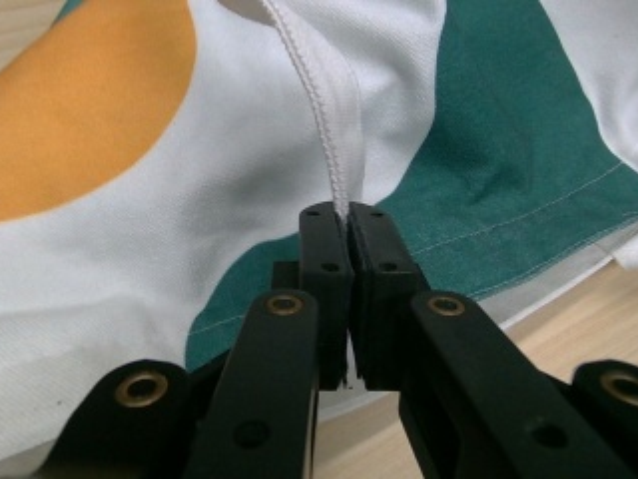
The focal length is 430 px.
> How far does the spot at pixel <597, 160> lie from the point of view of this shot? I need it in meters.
0.208
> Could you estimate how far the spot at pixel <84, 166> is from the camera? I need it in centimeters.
14.8
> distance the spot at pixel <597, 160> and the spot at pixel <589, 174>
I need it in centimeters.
0.9
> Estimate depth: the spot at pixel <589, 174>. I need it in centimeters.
20.6
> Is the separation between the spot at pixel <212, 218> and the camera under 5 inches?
No.
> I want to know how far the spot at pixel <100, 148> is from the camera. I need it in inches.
5.9
